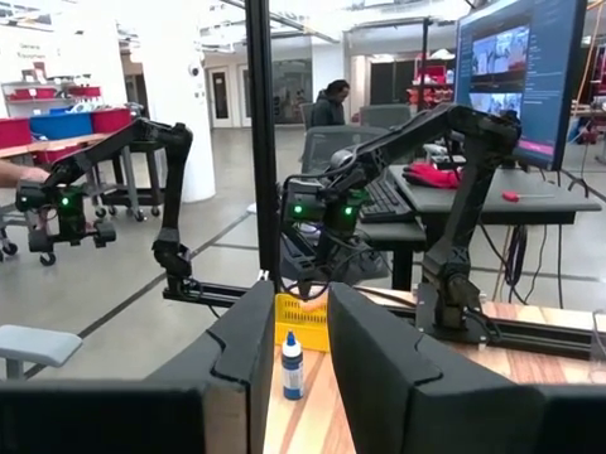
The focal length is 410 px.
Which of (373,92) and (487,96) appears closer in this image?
(487,96)

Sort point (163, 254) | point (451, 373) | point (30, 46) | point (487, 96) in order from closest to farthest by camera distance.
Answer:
point (451, 373)
point (163, 254)
point (487, 96)
point (30, 46)

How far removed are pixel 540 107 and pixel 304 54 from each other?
449.9cm

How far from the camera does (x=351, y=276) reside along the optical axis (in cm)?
71.2

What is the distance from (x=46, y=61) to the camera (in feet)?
14.634

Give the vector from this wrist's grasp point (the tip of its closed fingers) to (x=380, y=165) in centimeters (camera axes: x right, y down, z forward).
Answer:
(12.3, -11.7, 56.1)

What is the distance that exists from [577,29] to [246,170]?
15.352 feet

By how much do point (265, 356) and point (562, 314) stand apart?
3.188ft

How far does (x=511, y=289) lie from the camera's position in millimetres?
1675

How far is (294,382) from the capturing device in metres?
0.644

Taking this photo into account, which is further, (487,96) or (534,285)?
(534,285)

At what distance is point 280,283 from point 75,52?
4934 mm

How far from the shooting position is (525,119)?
3.492 feet

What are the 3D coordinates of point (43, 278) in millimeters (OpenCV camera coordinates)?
(-2012, 398, 2971)

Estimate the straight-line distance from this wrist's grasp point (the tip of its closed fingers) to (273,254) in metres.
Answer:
0.755

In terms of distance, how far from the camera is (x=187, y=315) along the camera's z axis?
2508 millimetres

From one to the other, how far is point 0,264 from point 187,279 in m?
3.186

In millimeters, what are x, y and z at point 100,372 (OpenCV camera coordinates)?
(-1031, 743, 1975)

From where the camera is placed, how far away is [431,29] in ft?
16.288

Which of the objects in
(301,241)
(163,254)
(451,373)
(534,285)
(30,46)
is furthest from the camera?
(30,46)

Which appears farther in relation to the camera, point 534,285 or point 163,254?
point 534,285

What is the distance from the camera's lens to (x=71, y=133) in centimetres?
307.8

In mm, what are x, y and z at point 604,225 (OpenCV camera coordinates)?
(2718, -16, 3971)

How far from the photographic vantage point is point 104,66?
4475mm

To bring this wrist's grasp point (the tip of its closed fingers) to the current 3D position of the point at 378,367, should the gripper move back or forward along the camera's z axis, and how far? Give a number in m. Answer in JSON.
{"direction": "back", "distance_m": 0.038}

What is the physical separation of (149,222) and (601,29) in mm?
5612

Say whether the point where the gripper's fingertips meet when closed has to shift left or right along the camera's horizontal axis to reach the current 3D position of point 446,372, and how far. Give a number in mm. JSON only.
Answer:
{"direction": "right", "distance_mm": 22}
